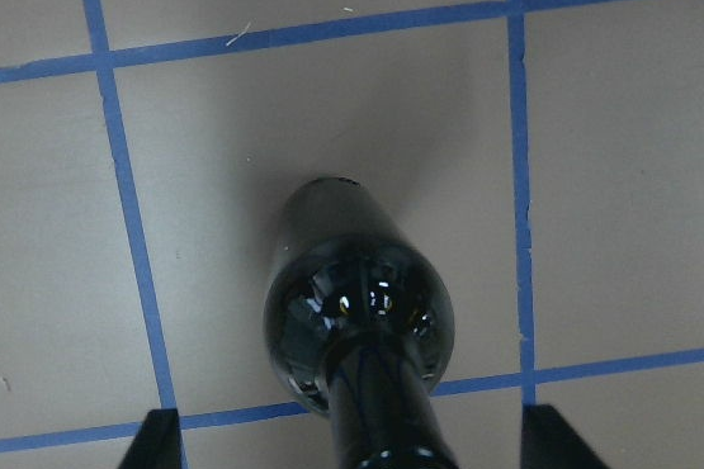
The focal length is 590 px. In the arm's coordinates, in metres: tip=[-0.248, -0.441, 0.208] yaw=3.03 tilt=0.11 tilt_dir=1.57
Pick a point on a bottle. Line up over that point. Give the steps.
Bottle: pixel (358, 314)
Where the gripper would land: (346, 422)
Gap right in the image ≈ 0.007 m
Gap up in the image ≈ 0.014 m
Image right, in the arm's axes = (cos(yaw), sin(yaw)) = (cos(3.03), sin(3.03)) = (-0.994, 0.111)
Image up, in the arm's axes = (-sin(yaw), cos(yaw)) = (-0.111, -0.994)
Move = gap right * image right + gap up * image up = 0.007 * (-0.994, 0.111) + 0.014 * (-0.111, -0.994) = (-0.009, -0.013) m
Goal = tip + move = (-0.248, -0.441) + (-0.009, -0.013) = (-0.257, -0.454) m
Length of the move = sqrt((-0.009)^2 + (-0.013)^2) = 0.016 m
Already lined up (within 0.02 m)? 0.016 < 0.02, so yes
